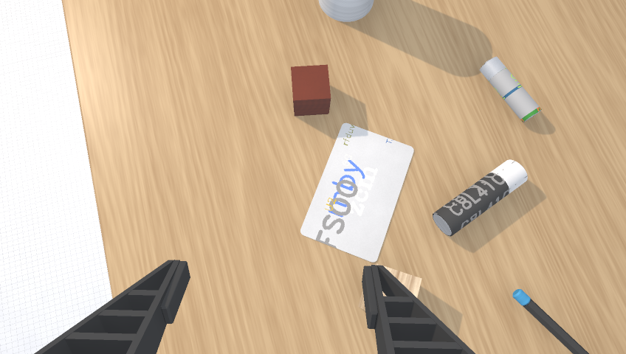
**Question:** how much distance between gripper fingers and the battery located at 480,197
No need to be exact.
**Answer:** I estimate 18 cm.

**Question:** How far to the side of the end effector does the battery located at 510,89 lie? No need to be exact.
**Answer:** Should be 15 cm to the right.

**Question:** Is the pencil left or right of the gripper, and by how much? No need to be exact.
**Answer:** Roughly 15 cm to the right for the pencil.

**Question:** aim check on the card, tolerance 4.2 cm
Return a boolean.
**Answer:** False

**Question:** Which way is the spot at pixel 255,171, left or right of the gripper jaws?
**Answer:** The spot at pixel 255,171? left.

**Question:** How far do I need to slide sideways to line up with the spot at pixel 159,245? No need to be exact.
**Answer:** Probably 9 cm to the left.

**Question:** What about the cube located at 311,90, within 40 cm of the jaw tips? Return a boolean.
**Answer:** True

